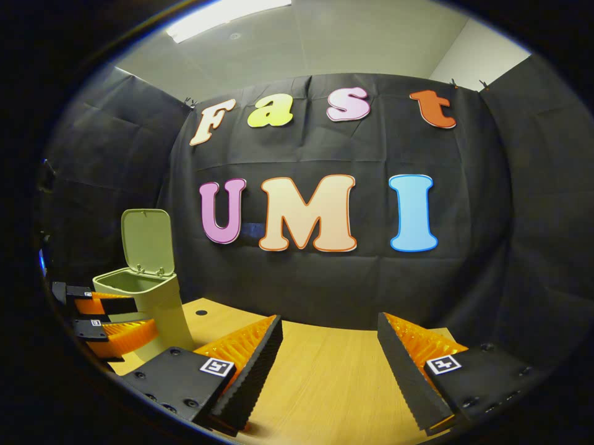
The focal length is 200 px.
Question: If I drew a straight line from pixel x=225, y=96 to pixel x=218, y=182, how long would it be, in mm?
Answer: About 713 mm.

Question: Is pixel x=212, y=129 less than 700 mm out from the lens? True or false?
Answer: False.

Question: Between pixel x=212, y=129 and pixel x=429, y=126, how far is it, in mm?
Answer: About 1100 mm.

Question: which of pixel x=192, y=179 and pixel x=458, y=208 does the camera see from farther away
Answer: Pixel x=192, y=179.

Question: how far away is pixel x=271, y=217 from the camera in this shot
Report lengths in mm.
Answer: About 765 mm.

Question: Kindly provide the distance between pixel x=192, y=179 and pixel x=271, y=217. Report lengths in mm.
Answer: About 558 mm.

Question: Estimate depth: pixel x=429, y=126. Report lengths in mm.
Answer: About 594 mm.

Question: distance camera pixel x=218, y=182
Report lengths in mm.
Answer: About 873 mm.

